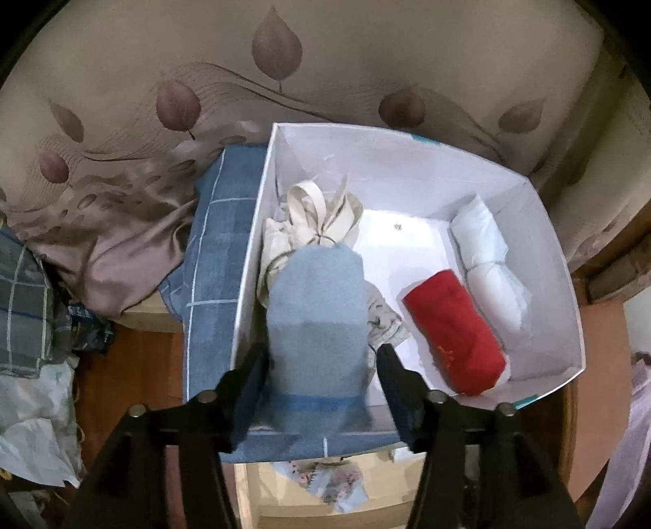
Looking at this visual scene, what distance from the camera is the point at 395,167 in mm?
224

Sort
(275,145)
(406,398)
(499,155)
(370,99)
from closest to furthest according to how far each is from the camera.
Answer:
(406,398), (275,145), (370,99), (499,155)

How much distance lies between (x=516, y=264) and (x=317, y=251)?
0.842 feet

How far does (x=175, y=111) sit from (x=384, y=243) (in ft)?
1.02

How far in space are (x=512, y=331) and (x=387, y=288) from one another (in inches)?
5.98

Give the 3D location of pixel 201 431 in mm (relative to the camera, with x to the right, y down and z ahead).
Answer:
(-34, 43, 55)

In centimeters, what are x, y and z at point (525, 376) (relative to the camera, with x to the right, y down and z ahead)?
(23.1, 11.0, 19.7)

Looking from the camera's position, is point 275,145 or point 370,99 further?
point 370,99

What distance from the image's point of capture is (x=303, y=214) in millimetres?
183

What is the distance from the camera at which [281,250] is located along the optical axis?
153 mm

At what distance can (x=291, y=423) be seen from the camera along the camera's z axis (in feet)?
0.34

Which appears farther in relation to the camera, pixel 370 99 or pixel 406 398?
pixel 370 99

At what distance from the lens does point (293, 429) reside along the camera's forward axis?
103mm

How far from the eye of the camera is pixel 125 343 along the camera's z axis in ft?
1.92

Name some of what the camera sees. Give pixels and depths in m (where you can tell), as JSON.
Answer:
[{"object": "white box", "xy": [562, 285]}, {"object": "blue roll", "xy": [318, 317], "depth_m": 0.122}]

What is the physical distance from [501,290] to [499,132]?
210 millimetres

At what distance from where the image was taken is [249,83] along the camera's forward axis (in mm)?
209

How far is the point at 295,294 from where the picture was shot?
12.6 cm
